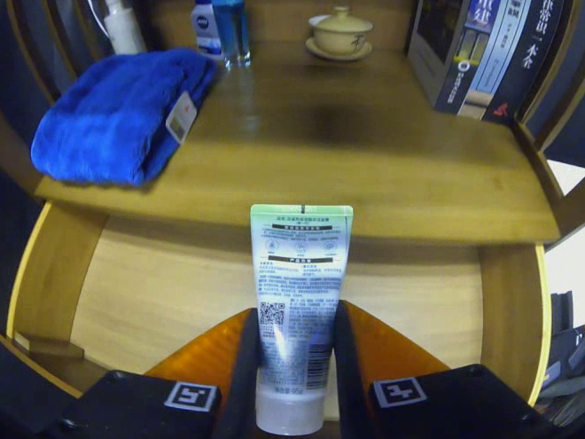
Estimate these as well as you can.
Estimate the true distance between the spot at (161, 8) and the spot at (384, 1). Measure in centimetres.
34.9 cm

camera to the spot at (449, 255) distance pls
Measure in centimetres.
30.6 cm

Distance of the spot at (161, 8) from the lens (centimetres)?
30.7 cm

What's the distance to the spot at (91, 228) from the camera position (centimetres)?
30.8 cm

